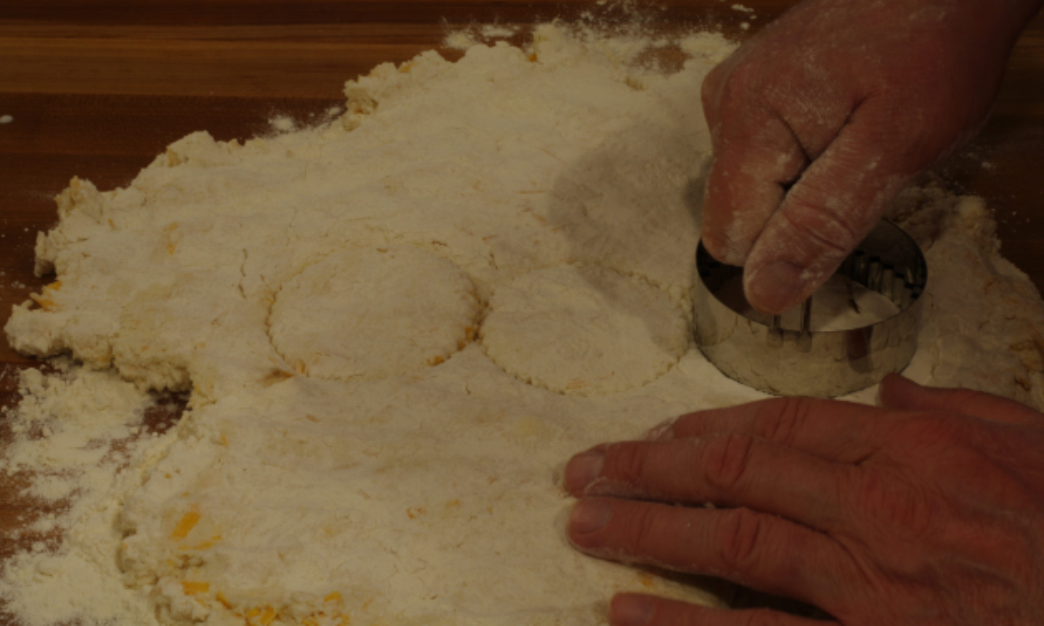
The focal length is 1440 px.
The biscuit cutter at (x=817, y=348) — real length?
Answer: ~2.9 inches
